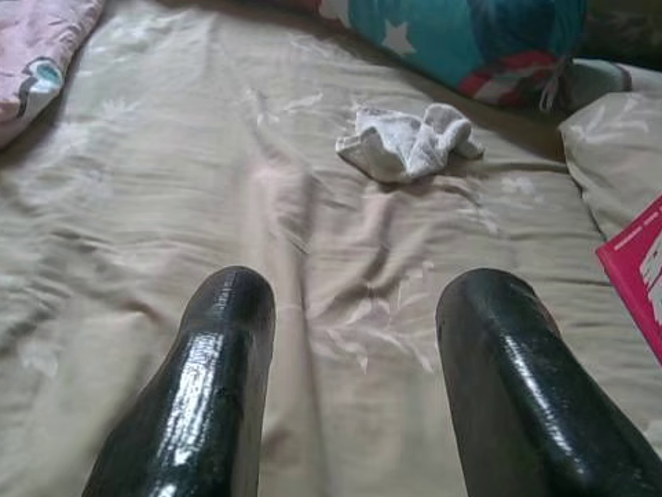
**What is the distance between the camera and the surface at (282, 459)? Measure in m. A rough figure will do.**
About 0.35 m.

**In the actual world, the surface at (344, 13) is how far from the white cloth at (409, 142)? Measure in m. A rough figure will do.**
Straight line: 0.32 m.

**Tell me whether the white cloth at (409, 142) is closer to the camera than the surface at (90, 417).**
no

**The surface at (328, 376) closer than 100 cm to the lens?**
yes

